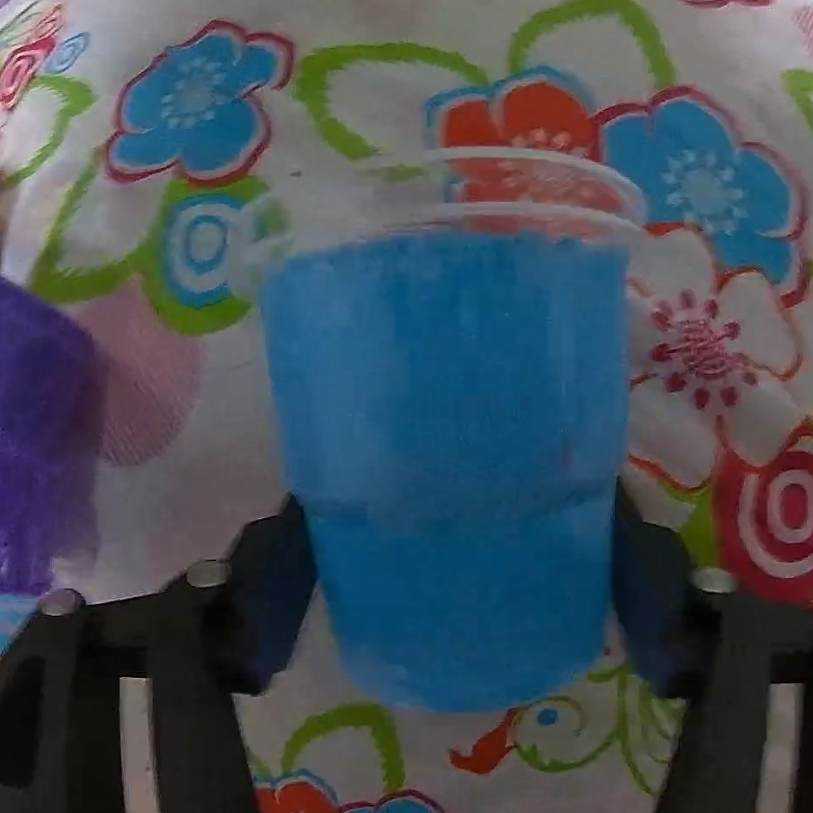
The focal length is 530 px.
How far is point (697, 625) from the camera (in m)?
0.068
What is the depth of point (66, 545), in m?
0.121
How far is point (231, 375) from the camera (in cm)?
13.4
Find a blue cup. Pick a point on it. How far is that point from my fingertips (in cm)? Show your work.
Where the fingertips would meet: at (453, 472), depth ≈ 13.1 cm
Blue cup: at (451, 424), depth ≈ 7.3 cm
Ahead = object depth − fingertip depth = 7.3 − 13.1 = -5.8 cm
Right of the fingertips ≈ 0.0 cm
Down from the fingertips ≈ -2.2 cm
Distance = √(ahead² + right² + down²) = √((-5.8)² + 0.0² + (-2.2)²) = 6.2 cm
